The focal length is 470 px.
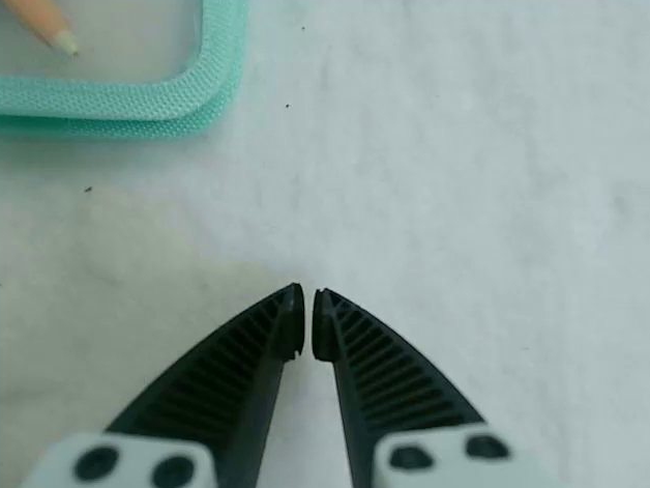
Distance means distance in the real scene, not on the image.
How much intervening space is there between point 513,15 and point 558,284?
0.318ft

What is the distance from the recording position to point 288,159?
0.164 m

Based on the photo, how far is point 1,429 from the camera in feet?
0.502

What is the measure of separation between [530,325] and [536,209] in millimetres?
41

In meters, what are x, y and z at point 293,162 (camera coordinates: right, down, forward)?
(-0.011, -0.029, 0.163)

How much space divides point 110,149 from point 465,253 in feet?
0.417

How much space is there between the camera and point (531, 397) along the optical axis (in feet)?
0.516

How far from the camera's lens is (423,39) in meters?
0.167

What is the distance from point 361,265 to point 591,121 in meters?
0.097

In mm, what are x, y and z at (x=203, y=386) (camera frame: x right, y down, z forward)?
(-25, 29, 97)

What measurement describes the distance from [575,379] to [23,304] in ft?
0.617

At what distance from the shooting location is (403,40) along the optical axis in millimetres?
167

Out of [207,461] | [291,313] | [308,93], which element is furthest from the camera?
[308,93]

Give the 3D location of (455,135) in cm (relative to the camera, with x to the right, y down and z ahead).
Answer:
(4.6, -3.9, 16.5)

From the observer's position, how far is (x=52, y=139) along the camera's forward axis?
162 millimetres

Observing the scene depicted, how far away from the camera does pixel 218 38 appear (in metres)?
0.157

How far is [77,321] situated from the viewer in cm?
15.7

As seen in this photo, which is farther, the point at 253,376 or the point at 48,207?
the point at 48,207

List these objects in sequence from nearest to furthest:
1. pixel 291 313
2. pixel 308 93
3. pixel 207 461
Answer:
1. pixel 207 461
2. pixel 291 313
3. pixel 308 93

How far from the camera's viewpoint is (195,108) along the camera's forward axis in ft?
0.504

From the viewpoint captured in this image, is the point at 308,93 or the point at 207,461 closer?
the point at 207,461

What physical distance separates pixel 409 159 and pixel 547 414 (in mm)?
99
